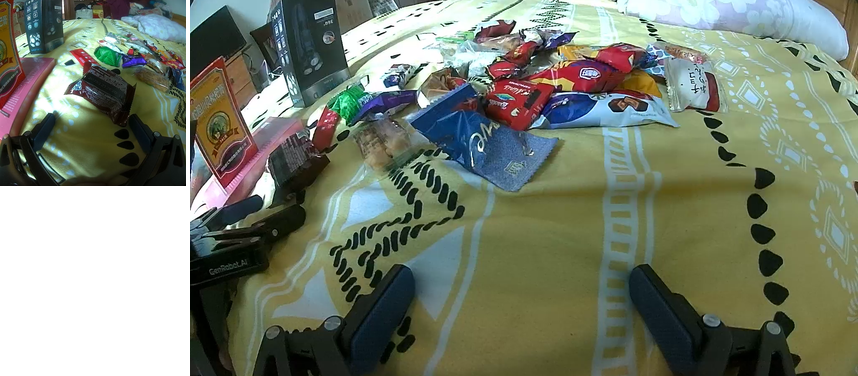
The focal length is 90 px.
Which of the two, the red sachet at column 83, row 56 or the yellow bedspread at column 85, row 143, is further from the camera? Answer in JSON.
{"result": "red sachet"}
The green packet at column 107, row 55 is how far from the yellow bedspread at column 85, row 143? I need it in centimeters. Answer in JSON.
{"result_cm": 17.2}
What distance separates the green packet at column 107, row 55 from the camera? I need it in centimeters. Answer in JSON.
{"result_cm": 18.0}
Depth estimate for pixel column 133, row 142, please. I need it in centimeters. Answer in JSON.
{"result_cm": 8.7}
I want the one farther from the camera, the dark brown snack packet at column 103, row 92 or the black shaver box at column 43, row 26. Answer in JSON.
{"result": "black shaver box"}
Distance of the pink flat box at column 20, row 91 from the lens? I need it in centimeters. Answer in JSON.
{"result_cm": 10.4}
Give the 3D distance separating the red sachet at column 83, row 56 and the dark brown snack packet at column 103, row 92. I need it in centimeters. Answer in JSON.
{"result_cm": 12.9}
